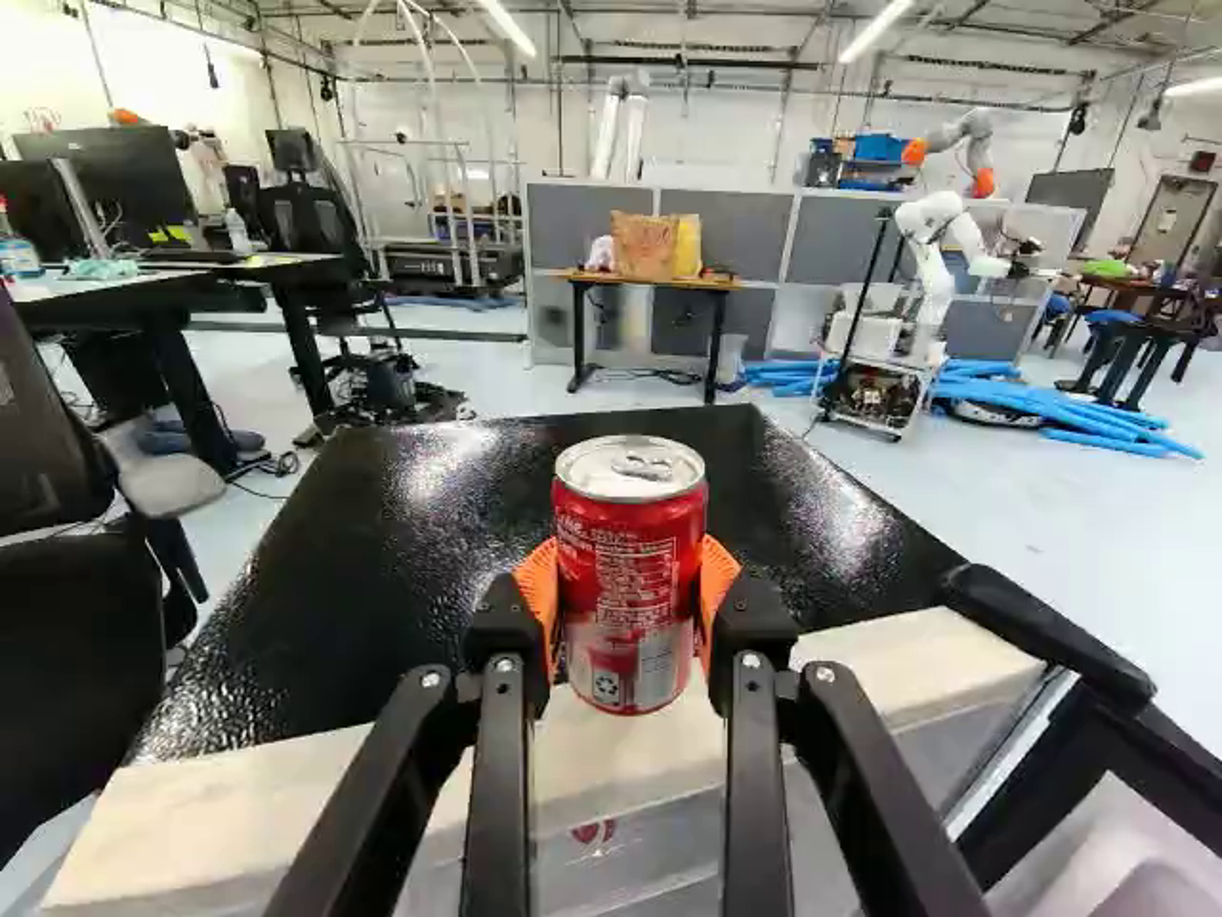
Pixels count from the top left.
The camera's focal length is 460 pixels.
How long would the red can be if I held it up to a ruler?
0.11 m
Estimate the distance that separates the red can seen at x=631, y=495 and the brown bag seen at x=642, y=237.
2.61 m
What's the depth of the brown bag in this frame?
2.41 m
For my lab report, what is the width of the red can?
0.05 m
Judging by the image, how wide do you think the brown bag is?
0.32 m
